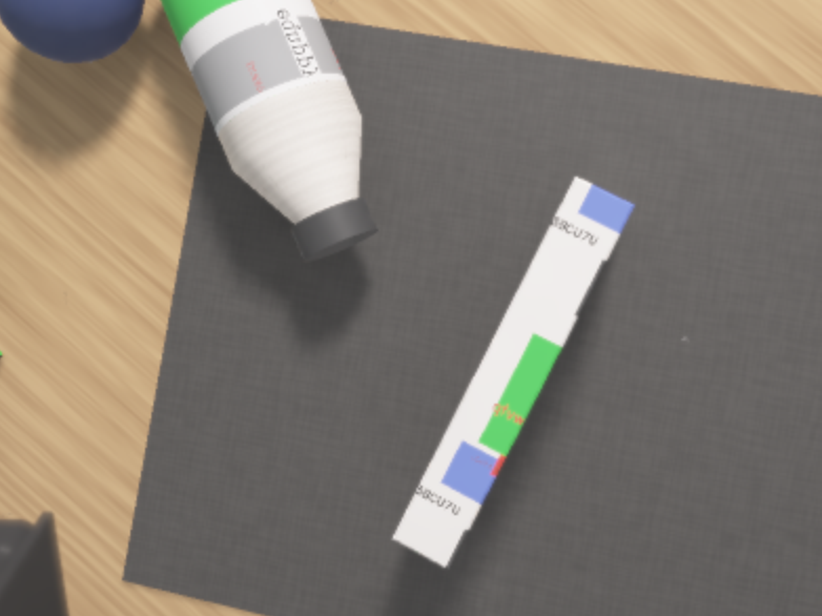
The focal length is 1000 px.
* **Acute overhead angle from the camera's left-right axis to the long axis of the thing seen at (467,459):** 63°
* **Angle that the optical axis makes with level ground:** 80°
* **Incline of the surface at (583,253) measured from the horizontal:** 0°
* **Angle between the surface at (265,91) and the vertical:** 85°
